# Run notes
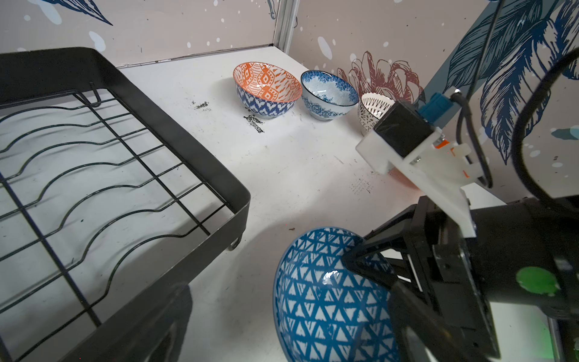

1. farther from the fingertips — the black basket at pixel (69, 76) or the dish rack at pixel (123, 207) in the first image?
black basket
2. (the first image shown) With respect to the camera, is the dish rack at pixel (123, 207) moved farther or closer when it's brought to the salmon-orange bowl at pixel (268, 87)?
farther
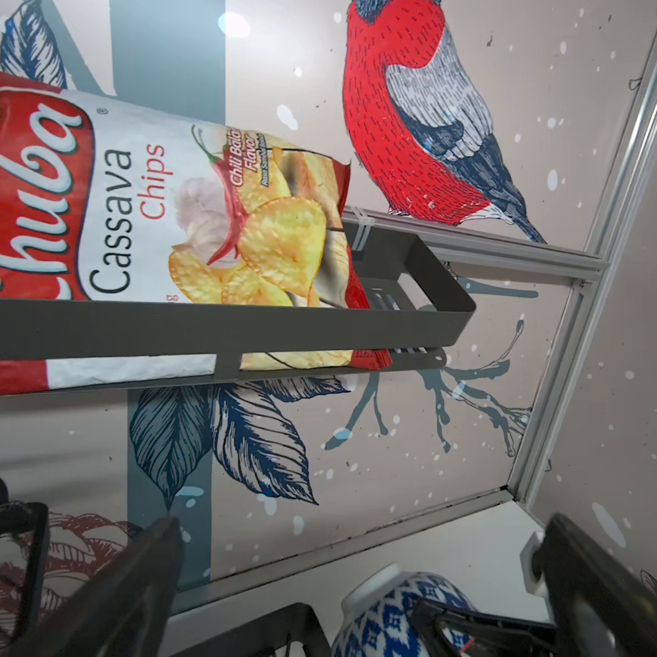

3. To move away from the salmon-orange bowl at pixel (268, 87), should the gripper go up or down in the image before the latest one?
down
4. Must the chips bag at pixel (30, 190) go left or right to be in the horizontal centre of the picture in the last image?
right
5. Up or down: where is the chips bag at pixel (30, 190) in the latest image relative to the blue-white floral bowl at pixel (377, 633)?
up
